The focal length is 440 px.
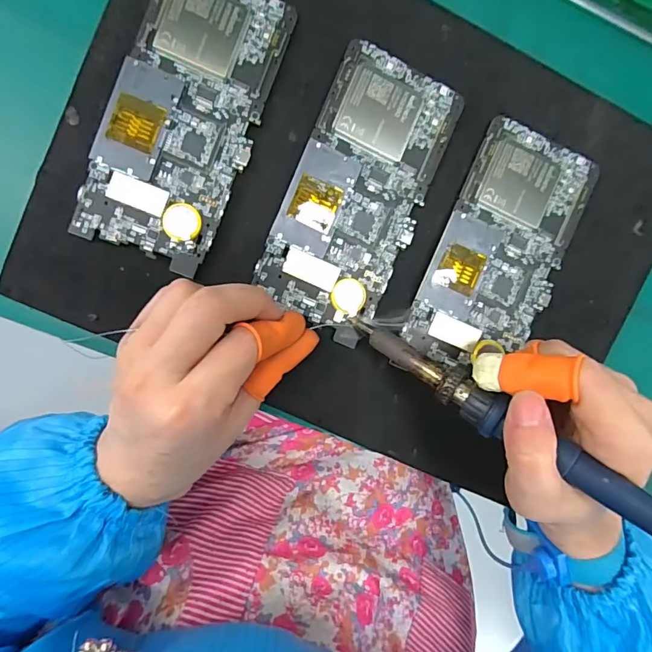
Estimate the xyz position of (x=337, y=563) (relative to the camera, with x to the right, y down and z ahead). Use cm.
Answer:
(0.9, 17.5, 32.7)

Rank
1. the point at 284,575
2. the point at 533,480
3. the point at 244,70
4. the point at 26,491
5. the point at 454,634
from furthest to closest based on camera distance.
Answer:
the point at 454,634 > the point at 284,575 > the point at 244,70 > the point at 26,491 > the point at 533,480

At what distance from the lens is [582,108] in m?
0.262

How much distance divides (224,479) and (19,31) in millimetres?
506

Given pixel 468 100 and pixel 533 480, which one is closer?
pixel 533 480

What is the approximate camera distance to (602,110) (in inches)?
10.43

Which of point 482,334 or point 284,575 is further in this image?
point 284,575

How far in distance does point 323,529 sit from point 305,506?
2.2 centimetres

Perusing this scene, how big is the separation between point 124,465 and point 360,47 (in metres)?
0.248

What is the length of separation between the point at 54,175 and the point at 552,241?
0.928 feet

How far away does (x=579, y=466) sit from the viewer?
187mm

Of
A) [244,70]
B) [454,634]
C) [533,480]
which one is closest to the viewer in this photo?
[533,480]

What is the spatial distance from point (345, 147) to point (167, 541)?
290 mm

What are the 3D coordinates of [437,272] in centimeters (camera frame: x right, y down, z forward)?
(6.4, -3.1, 25.3)

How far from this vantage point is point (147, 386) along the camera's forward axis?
0.187 meters

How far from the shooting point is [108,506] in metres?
0.218

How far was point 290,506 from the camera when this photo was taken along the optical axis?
35.1 cm

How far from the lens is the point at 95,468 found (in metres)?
0.223

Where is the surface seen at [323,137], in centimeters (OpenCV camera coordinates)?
(-0.1, -10.3, 24.2)

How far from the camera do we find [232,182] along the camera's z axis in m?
0.241

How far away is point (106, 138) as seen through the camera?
0.228 metres

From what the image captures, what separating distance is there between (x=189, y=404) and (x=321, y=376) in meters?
0.096

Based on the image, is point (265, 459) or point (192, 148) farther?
point (265, 459)
